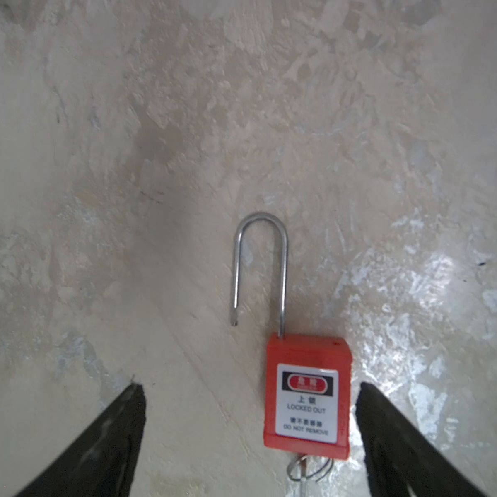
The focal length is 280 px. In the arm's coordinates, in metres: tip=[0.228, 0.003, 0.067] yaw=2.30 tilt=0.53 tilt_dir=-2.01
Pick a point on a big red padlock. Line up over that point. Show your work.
Big red padlock: pixel (309, 363)
Going straight down, the gripper lands at: (266, 361)
Gap right in the image ≈ 0.020 m
Gap up in the image ≈ 0.001 m
Image right, in the arm's axes = (cos(yaw), sin(yaw)) = (cos(2.30), sin(2.30)) = (-0.666, 0.746)
Image up, in the arm's axes = (-sin(yaw), cos(yaw)) = (-0.746, -0.666)
Move = gap right * image right + gap up * image up = 0.020 * (-0.666, 0.746) + 0.001 * (-0.746, -0.666) = (-0.014, 0.014) m
Goal = tip + move = (0.228, 0.003) + (-0.014, 0.014) = (0.214, 0.017) m
Length of the move = sqrt((-0.014)^2 + 0.014^2) = 0.01980 m
Lined up already (within 0.02 m)? 0.01980 < 0.02, so yes
